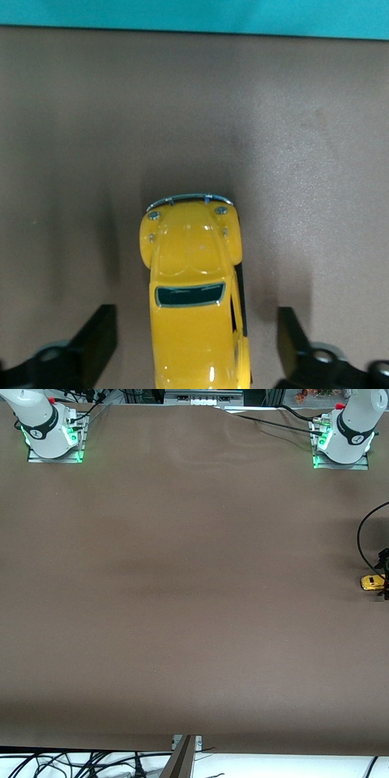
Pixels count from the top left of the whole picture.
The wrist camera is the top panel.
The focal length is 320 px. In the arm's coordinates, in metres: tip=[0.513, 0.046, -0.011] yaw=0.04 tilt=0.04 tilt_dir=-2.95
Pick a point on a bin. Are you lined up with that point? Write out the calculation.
Bin: at (198, 16)
Spot straight below the gripper: (197, 317)
Error right in the picture ≈ 0.006 m
Error up in the picture ≈ 0.143 m
Picture right, in the arm's axes = (cos(yaw), sin(yaw)) = (cos(0.04), sin(0.04)) = (0.999, 0.040)
Picture up, in the arm's axes = (-sin(yaw), cos(yaw)) = (-0.040, 0.999)
Move = error right × picture right + error up × picture up = 0.006 × (0.999, 0.040) + 0.143 × (-0.040, 0.999) = (0.000, 0.143) m
New position = tip + move = (0.513, 0.046) + (0.000, 0.143) = (0.513, 0.189) m
Length of the move = √(0.000² + 0.143²) = 0.143 m
Lined up (within 0.02 m)? 0.143 ≥ 0.02, so no
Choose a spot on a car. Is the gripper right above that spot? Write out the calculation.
Car: at (192, 276)
Spot straight below the gripper: (197, 317)
Error right in the picture ≈ 0.001 m
Error up in the picture ≈ 0.031 m
Picture right, in the arm's axes = (cos(yaw), sin(yaw)) = (cos(0.04), sin(0.04)) = (0.999, 0.040)
Picture up, in the arm's axes = (-sin(yaw), cos(yaw)) = (-0.040, 0.999)
Move = error right × picture right + error up × picture up = 0.001 × (0.999, 0.040) + 0.031 × (-0.040, 0.999) = (0.000, 0.031) m
New position = tip + move = (0.513, 0.046) + (0.000, 0.031) = (0.513, 0.077) m
Length of the move = √(0.000² + 0.031²) = 0.031 m
Lined up (within 0.02 m)? 0.031 ≥ 0.02, so no
